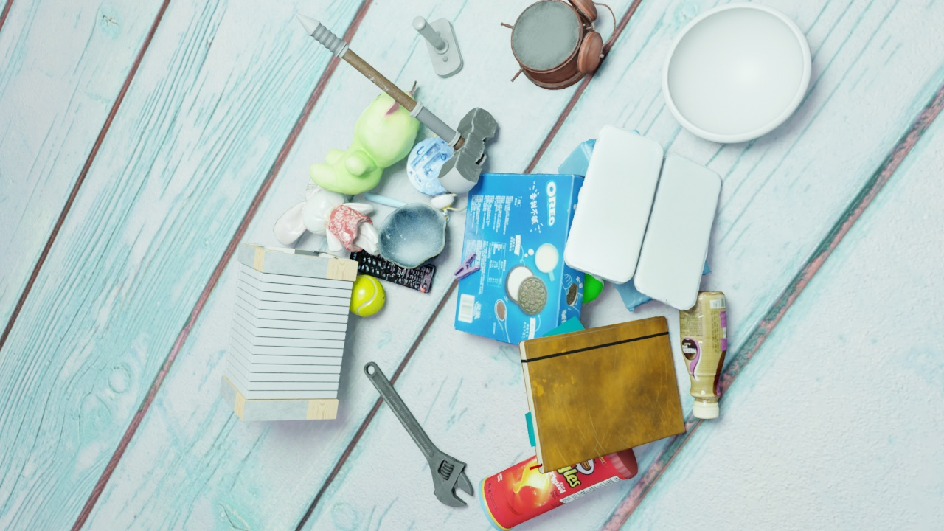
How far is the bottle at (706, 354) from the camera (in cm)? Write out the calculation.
Edges: (701, 291), (706, 419)
Actual span ≈ 16.9 cm
Span in pixels = √((706 − 701)² + (419 − 291)²) = 128 px
Focal length ≈ 680 px
Distance from the camera = focal length × actual span / span in pixels = 680 × 16.9 / 128 = 89.8 cm
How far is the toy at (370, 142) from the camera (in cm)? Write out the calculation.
Edges: (405, 108), (328, 190)
Actual span ≈ 17.3 cm
Span in pixels = √((405 − 328)² + (190 − 108)²) = 112 px
Distance from the camera = focal length × actual span / span in pixels = 680 × 17.3 / 112 = 105.0 cm
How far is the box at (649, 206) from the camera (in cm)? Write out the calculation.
Edges: (632, 131), (632, 310)
Actual span ≈ 22.9 cm
Span in pixels = 310 − 131 = 179 px
Distance from the camera = focal length × actual span / span in pixels = 680 × 22.9 / 179 = 87.0 cm
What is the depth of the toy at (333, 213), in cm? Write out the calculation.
Edges: (274, 223), (379, 238)
Actual span ≈ 16.9 cm
Span in pixels = √((379 − 274)² + (238 − 223)²) = 106 px
Distance from the camera = focal length × actual span / span in pixels = 680 × 16.9 / 106 = 108.4 cm
